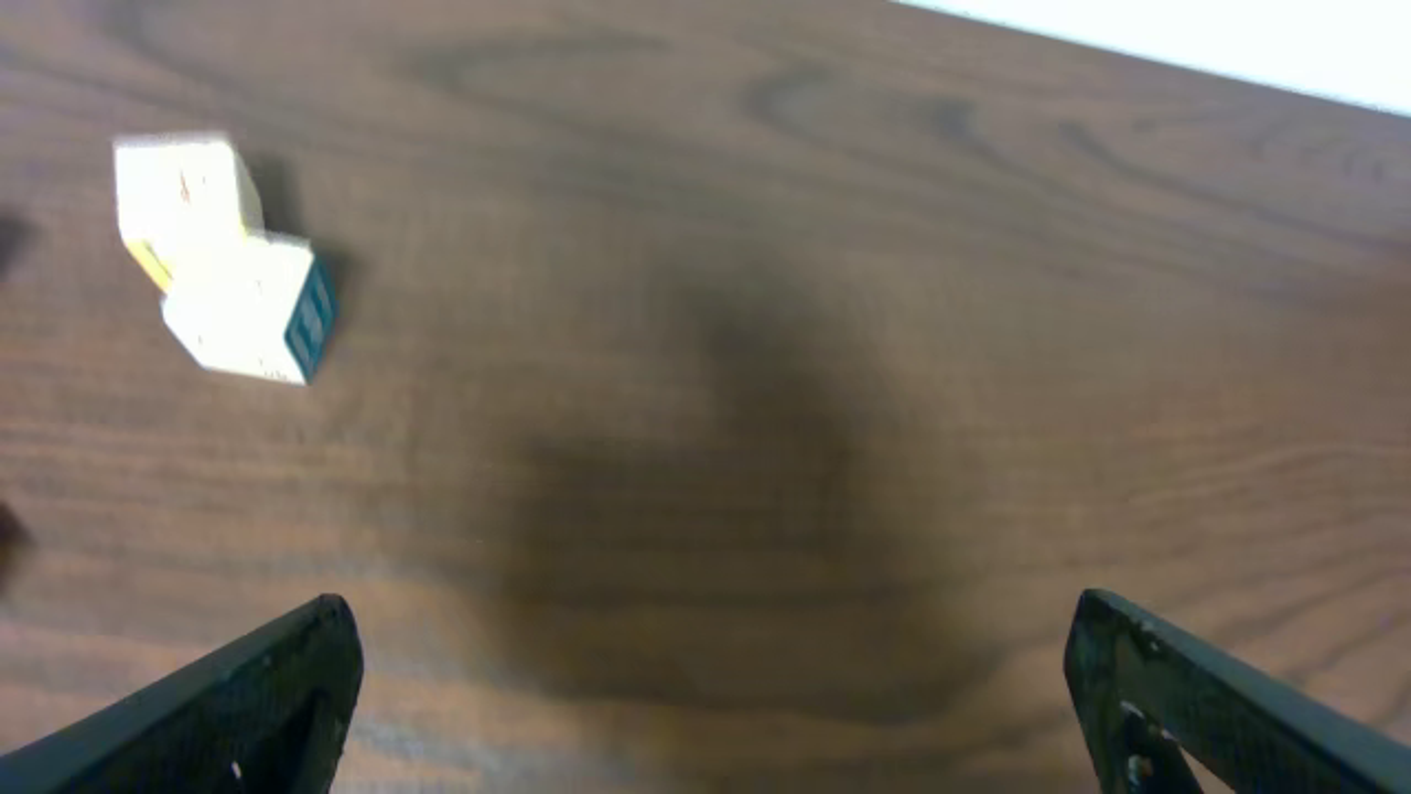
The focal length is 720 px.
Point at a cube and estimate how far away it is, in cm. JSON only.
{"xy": [248, 305], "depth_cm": 19.3}
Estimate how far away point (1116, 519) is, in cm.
27.0
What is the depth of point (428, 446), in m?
0.219
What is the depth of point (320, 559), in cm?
20.0
